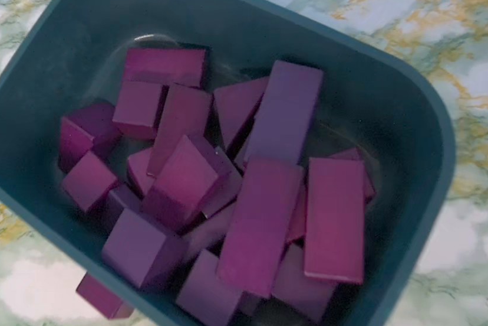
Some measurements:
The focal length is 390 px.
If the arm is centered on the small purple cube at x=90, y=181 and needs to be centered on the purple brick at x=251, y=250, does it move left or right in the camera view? right
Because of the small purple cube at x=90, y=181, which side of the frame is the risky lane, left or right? left
